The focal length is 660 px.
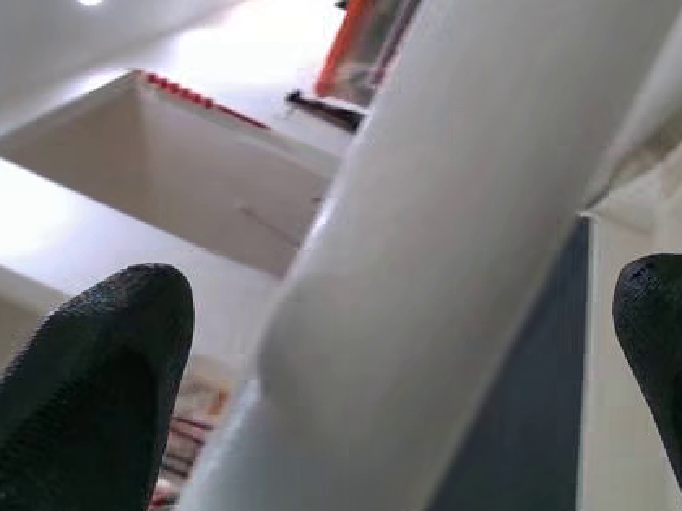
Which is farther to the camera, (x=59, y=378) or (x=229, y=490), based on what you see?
(x=229, y=490)

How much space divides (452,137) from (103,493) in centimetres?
6.3

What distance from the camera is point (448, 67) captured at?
9.4 cm

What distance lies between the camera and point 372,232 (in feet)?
0.311

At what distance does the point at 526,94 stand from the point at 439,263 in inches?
1.06

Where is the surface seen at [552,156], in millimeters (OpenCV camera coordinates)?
(31, -14, 93)

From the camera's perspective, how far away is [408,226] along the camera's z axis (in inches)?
3.67

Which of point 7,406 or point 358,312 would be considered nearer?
point 7,406

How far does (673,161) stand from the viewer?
0.953 feet

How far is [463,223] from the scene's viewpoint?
93 millimetres

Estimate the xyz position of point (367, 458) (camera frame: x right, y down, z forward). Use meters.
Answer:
(0.004, 0.027, 0.090)

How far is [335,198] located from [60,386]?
49 mm

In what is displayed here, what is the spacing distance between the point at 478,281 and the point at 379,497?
0.032 m

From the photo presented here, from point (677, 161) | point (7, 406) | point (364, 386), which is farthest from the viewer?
point (677, 161)

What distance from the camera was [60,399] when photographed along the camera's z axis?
6.6cm

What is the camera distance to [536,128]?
0.092 m

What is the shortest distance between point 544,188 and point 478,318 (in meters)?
0.021

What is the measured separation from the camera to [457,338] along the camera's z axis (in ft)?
0.304

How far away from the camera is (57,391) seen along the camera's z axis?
0.219ft

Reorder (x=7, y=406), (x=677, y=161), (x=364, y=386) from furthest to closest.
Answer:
(x=677, y=161)
(x=364, y=386)
(x=7, y=406)

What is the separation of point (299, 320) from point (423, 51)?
0.044m

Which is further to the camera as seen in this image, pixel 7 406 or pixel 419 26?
pixel 419 26

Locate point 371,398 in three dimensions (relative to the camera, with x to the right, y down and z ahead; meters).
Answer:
(0.004, 0.019, 0.090)
